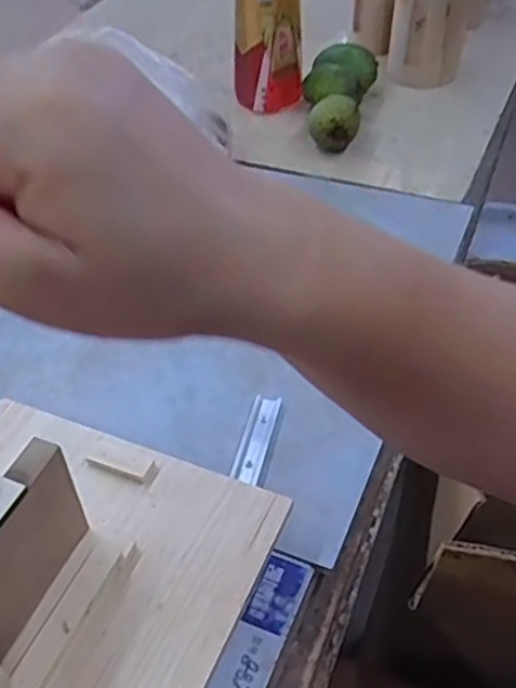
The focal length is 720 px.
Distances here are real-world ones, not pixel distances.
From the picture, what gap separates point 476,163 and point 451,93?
150 millimetres

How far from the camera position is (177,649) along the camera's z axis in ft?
1.165

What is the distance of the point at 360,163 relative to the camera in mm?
734

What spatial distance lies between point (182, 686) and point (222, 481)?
12.2 centimetres

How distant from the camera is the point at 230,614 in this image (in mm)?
368

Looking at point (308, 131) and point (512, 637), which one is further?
point (308, 131)

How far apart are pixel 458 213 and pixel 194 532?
0.424m

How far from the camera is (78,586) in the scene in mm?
365

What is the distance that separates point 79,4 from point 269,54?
1.545 ft

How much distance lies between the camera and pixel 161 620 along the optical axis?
0.367m

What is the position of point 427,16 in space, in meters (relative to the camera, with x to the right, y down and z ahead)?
(0.174, -0.337, 0.792)

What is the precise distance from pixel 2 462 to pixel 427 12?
0.635 meters

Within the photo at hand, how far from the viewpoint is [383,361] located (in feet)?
0.743

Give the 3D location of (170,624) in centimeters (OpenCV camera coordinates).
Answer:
(-4.5, 14.6, 36.5)

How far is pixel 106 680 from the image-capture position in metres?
0.341

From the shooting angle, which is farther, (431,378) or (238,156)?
(238,156)

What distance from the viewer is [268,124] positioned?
0.792 metres

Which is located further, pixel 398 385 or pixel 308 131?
pixel 308 131

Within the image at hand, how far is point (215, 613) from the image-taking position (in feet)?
1.208

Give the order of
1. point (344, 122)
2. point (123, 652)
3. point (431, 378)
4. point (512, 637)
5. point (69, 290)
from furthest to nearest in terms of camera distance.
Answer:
point (344, 122) → point (512, 637) → point (123, 652) → point (431, 378) → point (69, 290)

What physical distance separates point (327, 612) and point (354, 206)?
1.358ft

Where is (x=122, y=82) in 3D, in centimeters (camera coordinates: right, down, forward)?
(-3.3, -6.3, 17.7)

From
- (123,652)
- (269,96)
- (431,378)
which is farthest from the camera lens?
(269,96)
